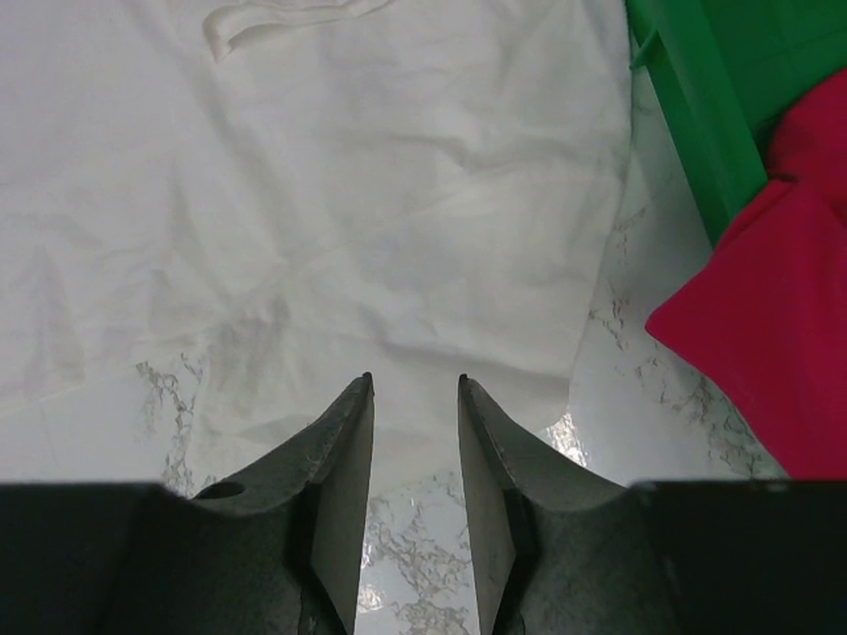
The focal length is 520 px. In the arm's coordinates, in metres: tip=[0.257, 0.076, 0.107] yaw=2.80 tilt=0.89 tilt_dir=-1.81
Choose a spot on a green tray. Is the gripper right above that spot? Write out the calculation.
Green tray: at (743, 65)
Where the gripper would land: (442, 366)
Gap right in the picture ≈ 0.136 m
Gap up in the picture ≈ 0.134 m
Picture right, in the arm's axes = (cos(yaw), sin(yaw)) = (cos(2.80), sin(2.80)) = (-0.942, 0.335)
Picture up, in the arm's axes = (-sin(yaw), cos(yaw)) = (-0.335, -0.942)
Move = gap right × picture right + gap up × picture up = 0.136 × (-0.942, 0.335) + 0.134 × (-0.335, -0.942) = (-0.173, -0.081) m
New position = tip + move = (0.257, 0.076) + (-0.173, -0.081) = (0.084, -0.005) m
Length of the move = √((-0.173)² + (-0.081)²) = 0.191 m
Lined up (within 0.02 m)? 0.191 ≥ 0.02, so no
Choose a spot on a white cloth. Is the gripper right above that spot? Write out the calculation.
White cloth: at (377, 192)
Where the gripper would land: (442, 366)
Gap right in the picture ≈ -0.030 m
Gap up in the picture ≈ 0.084 m
Picture right, in the arm's axes = (cos(yaw), sin(yaw)) = (cos(2.80), sin(2.80)) = (-0.942, 0.335)
Picture up, in the arm's axes = (-sin(yaw), cos(yaw)) = (-0.335, -0.942)
Move = gap right × picture right + gap up × picture up = -0.030 × (-0.942, 0.335) + 0.084 × (-0.335, -0.942) = (0.000, -0.089) m
New position = tip + move = (0.257, 0.076) + (0.000, -0.089) = (0.257, -0.013) m
Length of the move = √(0.000² + (-0.089)²) = 0.089 m
Lined up (within 0.02 m)? 0.089 ≥ 0.02, so no
